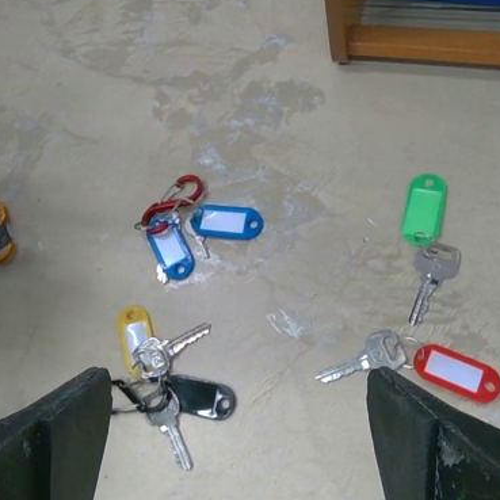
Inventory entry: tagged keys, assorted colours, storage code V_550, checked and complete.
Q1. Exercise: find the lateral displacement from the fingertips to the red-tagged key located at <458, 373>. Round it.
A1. Estimate: 12 centimetres right.

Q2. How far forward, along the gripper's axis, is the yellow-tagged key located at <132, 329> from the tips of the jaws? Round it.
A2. Roughly 14 centimetres.

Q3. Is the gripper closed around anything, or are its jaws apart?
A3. The gripper's jaws are apart, with nothing held between them.

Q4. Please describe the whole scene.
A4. Several keys with colourful plastic tags are spread out on a worn, greyish floor. The tags are blue, yellow, black, green and red, and some of the keys are clipped together. Two dark gripper fingers show at the bottom, and part of a wooden object is at the top right.

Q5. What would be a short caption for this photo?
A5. Colour-tagged keys scattered on a floor

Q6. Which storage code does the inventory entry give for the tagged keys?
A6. The storage code for the tagged keys is V_550.

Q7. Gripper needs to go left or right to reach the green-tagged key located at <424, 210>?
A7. Right, as far as I can tell.

